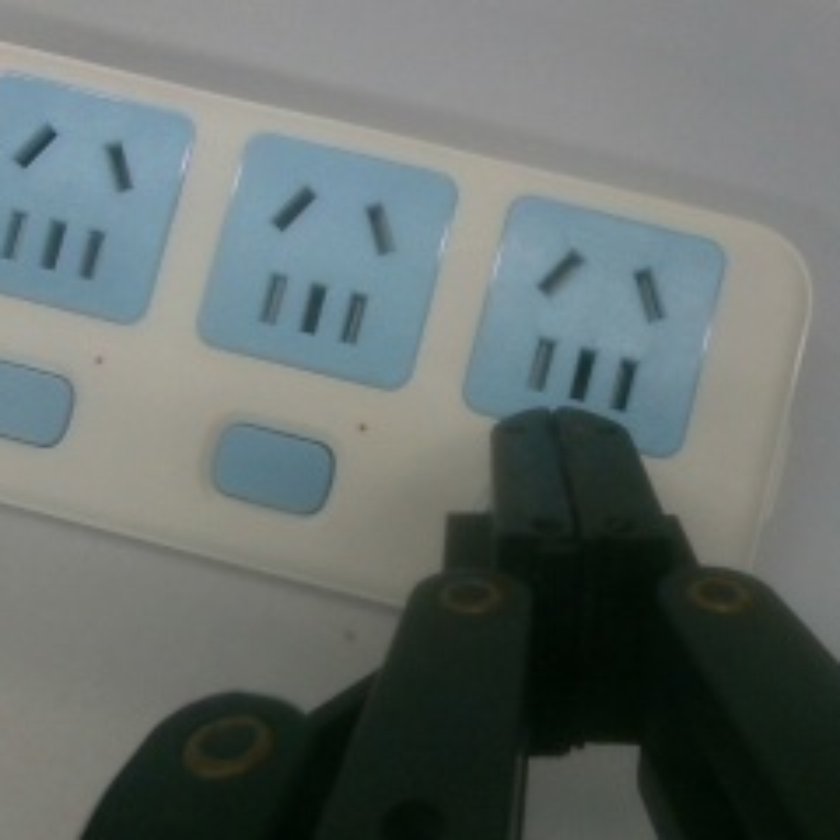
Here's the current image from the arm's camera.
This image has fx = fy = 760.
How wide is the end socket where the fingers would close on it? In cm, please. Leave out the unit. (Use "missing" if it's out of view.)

3.4

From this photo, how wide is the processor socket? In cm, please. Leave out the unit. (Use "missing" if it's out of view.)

missing

